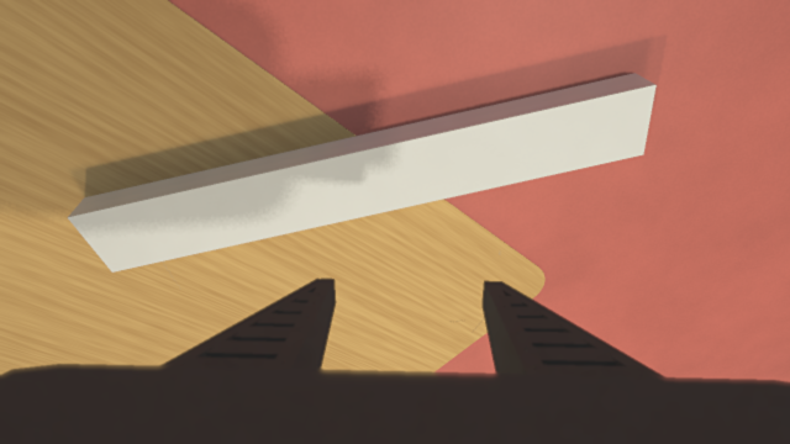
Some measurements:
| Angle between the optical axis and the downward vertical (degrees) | 37 deg |
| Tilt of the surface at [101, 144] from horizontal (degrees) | 0 deg |
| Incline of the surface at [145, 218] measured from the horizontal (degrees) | 0 deg |
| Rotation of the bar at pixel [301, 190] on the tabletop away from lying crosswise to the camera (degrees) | 11 deg |
